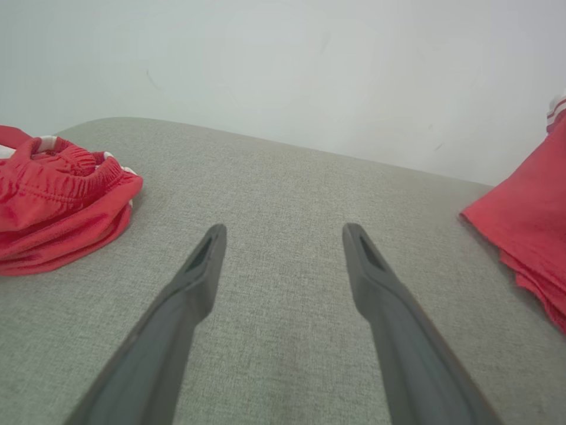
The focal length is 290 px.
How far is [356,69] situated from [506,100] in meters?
0.284

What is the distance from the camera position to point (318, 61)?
52.6cm

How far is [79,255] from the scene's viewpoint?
197mm

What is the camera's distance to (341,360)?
16.9cm

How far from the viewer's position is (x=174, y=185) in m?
0.287

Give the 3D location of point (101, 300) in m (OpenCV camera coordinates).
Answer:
(-0.116, 0.056, 0.178)

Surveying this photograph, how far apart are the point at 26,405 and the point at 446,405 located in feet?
0.610

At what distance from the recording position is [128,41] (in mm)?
540

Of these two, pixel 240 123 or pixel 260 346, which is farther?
pixel 240 123

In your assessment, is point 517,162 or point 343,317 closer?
point 343,317

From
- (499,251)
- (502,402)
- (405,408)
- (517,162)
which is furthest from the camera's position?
(517,162)

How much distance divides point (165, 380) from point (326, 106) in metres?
0.571

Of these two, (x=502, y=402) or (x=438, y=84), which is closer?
(x=502, y=402)

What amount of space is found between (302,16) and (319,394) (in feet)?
1.813

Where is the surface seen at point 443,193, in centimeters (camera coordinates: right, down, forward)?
(20.6, -2.4, 36.6)

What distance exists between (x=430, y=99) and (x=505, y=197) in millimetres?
318

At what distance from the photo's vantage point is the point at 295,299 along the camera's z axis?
0.198 meters

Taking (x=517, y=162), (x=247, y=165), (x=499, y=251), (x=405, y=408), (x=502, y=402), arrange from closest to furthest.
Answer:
(x=405, y=408) → (x=502, y=402) → (x=499, y=251) → (x=247, y=165) → (x=517, y=162)

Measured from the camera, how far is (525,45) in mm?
477

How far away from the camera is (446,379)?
0.056m

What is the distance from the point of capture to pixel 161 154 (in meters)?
0.343

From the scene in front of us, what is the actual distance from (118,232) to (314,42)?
0.468 meters

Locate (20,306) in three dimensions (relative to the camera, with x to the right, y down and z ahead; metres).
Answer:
(-0.162, 0.058, 0.167)
